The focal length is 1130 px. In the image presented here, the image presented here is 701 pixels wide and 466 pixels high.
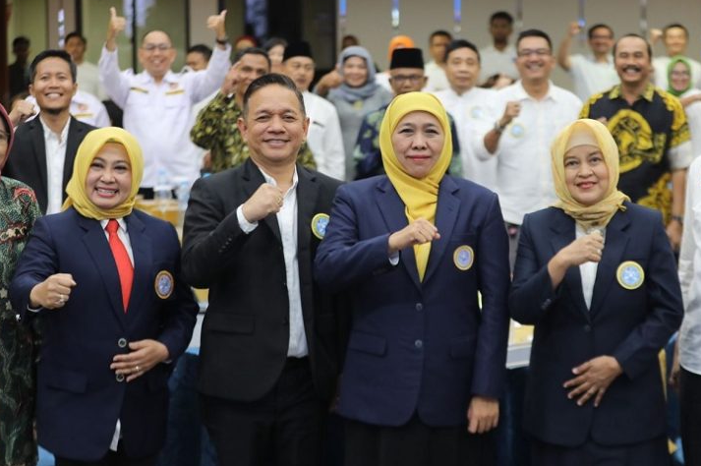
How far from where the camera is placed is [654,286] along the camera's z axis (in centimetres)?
294

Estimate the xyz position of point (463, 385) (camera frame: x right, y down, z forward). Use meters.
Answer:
(0.30, 0.40, 2.97)

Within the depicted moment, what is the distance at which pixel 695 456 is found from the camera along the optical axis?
3016mm

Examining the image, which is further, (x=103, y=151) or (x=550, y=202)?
(x=550, y=202)

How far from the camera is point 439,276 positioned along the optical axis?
2972 millimetres

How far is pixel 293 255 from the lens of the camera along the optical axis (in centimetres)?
313

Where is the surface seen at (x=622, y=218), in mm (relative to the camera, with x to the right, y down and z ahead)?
(726, -38, 2983)

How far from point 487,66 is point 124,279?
7.47m

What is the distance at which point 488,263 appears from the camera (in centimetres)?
301

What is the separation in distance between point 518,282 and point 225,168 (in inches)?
78.2

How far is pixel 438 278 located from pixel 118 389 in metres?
0.90

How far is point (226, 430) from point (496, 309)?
80cm

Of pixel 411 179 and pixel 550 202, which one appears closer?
pixel 411 179

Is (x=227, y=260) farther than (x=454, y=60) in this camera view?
No

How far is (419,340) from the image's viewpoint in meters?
2.94

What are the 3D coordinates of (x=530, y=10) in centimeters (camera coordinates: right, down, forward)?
(192, -238, 1202)

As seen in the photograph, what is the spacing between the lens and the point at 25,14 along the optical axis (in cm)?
1286

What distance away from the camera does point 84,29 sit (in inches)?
500

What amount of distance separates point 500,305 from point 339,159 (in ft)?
10.3

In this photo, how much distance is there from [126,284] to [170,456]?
653 millimetres

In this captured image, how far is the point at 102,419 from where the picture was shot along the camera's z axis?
2.98 m
